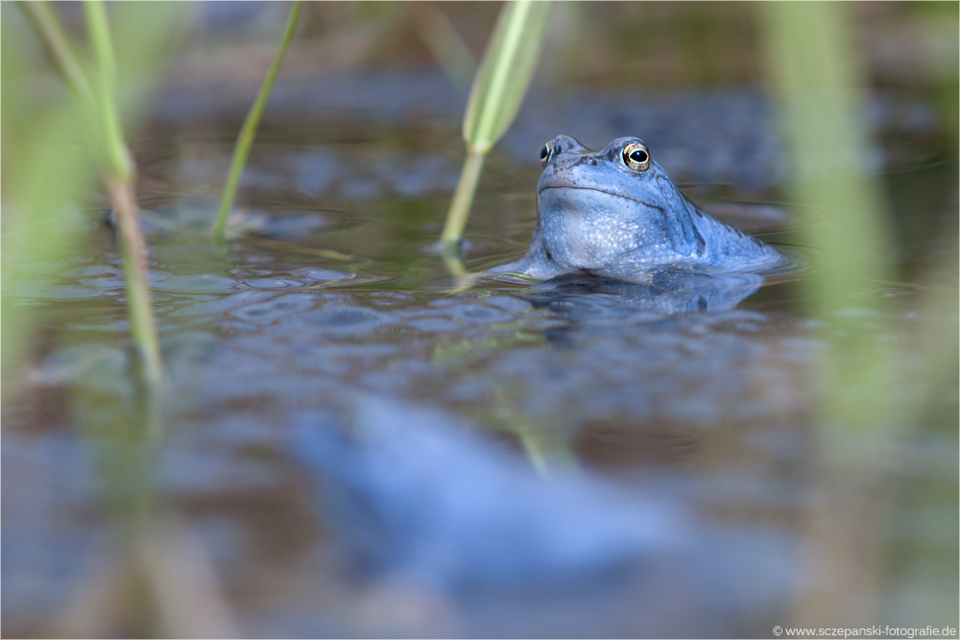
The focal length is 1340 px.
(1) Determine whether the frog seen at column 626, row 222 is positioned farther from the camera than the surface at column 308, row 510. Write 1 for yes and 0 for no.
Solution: 1
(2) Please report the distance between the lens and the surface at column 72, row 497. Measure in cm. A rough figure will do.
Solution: ~15 centimeters
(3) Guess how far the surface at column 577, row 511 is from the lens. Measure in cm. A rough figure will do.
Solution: ~15 centimeters
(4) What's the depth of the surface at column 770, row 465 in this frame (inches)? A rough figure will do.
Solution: ~6 inches
